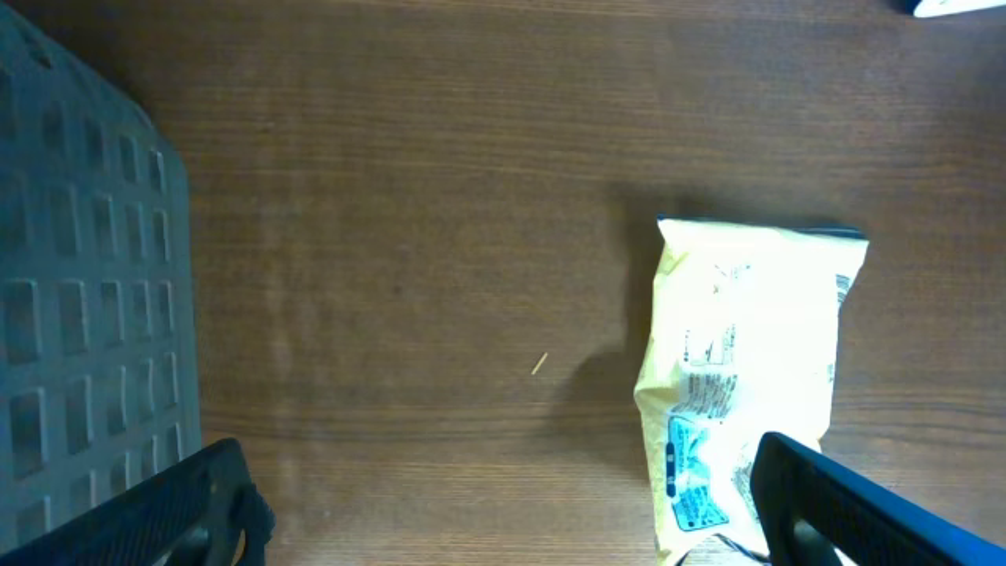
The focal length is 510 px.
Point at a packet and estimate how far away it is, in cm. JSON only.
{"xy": [752, 282], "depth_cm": 29.4}
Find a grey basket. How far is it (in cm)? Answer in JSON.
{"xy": [99, 395], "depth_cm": 21.7}
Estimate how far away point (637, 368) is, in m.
0.32
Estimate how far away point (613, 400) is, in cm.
32.0
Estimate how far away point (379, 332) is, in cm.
31.6
